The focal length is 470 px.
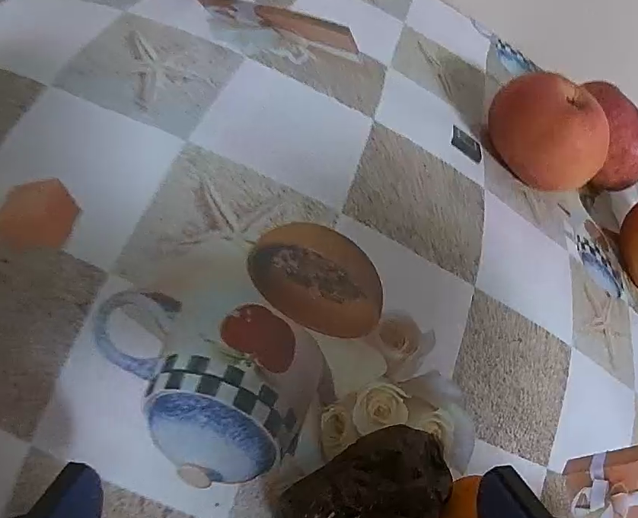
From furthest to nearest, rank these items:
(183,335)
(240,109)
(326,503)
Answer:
(240,109)
(183,335)
(326,503)

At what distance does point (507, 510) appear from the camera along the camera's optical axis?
89mm

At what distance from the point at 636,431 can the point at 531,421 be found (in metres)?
0.094

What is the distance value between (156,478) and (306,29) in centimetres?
23.0

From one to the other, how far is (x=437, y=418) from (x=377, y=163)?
0.111 m

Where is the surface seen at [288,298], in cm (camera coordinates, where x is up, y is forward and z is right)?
(-1.4, 16.3, -1.0)

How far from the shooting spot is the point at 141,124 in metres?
0.169

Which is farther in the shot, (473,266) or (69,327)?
(473,266)

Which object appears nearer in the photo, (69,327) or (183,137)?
(69,327)

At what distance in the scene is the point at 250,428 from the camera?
141 mm

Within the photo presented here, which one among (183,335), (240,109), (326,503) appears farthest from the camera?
(240,109)

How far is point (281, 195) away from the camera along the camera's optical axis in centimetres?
17.9

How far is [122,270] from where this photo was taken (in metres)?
0.145

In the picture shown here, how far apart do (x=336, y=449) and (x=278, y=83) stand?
0.158 metres

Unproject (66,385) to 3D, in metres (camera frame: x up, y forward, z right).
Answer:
(-0.036, 0.123, -0.077)

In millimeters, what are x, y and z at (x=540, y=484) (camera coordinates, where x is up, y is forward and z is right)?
(-96, 174, 101)

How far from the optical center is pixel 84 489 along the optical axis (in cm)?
8.8

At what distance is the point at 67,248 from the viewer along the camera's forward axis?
0.459 feet

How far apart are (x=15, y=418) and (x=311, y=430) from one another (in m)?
0.096

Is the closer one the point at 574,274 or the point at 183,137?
the point at 183,137

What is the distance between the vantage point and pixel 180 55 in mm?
192

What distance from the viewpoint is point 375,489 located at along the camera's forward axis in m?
0.122

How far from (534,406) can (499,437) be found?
0.083 feet
